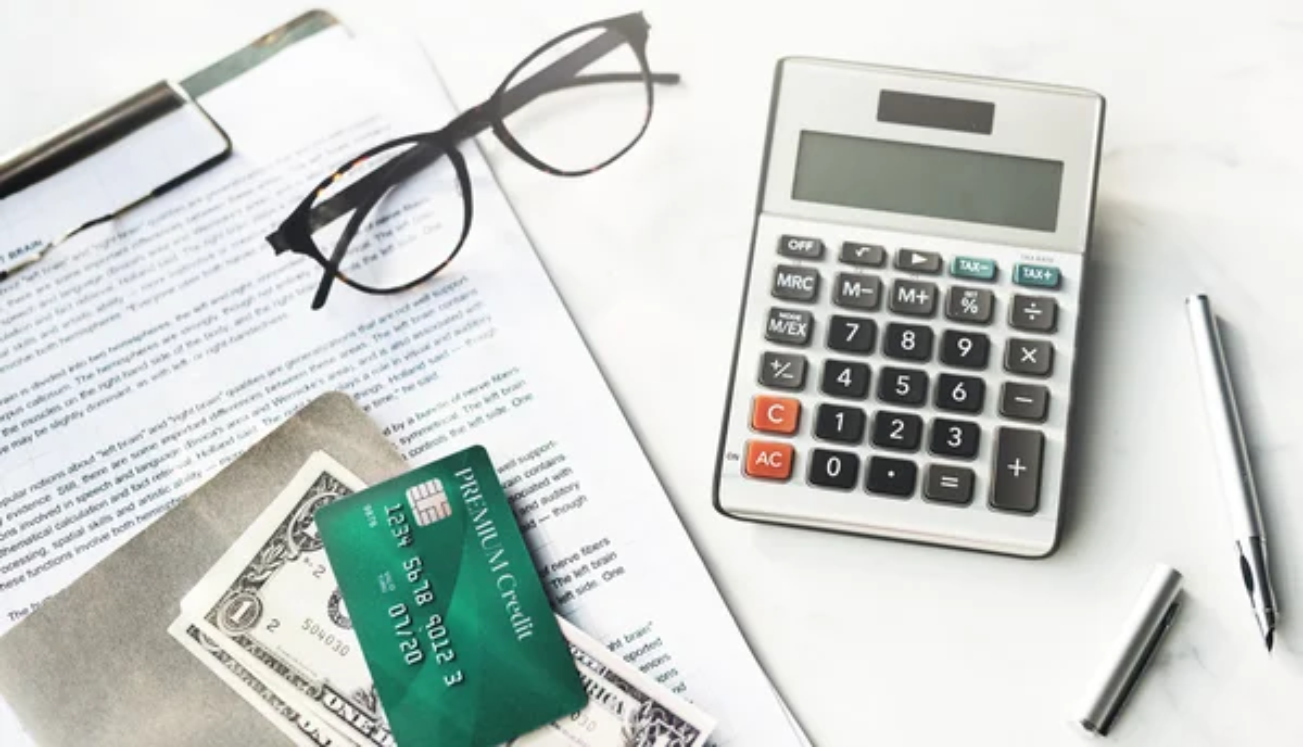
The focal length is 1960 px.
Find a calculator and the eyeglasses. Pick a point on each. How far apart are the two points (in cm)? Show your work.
Calculator: at (911, 307), depth ≈ 60.0 cm
Eyeglasses: at (433, 179), depth ≈ 64.4 cm
Offset across the image ≈ 15.7 cm
Depth offset = 64.4 - 60.0 = 4.4 cm
Distance = √(offset across the image² + depth offset²) = √(15.7² + 4.4²) = 16.3 cm
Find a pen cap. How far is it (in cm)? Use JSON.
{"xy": [1132, 652], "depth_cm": 57.3}
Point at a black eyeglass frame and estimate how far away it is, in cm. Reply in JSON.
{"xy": [450, 144], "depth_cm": 64.4}
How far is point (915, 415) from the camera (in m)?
0.589
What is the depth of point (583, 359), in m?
0.616
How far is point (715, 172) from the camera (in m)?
0.642
